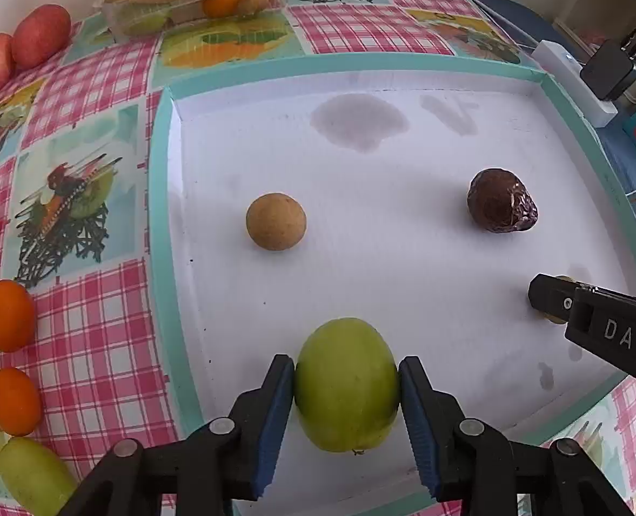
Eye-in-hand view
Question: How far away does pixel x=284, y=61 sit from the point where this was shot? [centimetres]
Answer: 17.4 cm

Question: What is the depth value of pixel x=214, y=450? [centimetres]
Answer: 6.6 cm

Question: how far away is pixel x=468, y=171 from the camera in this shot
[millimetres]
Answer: 186 mm

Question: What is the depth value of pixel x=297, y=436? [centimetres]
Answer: 12.9 cm

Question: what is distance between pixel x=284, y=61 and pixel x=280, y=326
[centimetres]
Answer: 15.1 cm

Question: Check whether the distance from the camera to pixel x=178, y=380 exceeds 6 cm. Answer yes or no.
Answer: Yes

